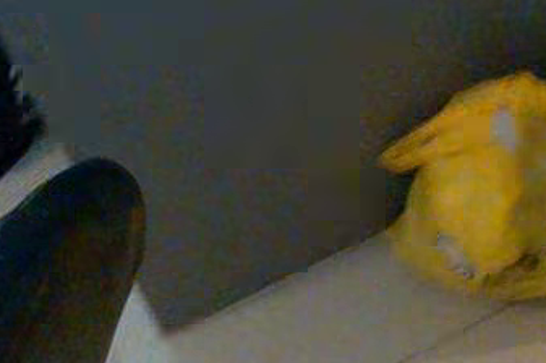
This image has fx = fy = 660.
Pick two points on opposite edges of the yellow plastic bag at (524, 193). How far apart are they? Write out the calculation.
Real size ≈ 29.6 cm
Opposite edges: (508, 77), (539, 295)
Size in the image = sqrt((539 - 508)^2 + (295 - 77)^2) = 220 px
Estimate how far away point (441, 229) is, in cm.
83.0
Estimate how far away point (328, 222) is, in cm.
91.7
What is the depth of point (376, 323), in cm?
90.6
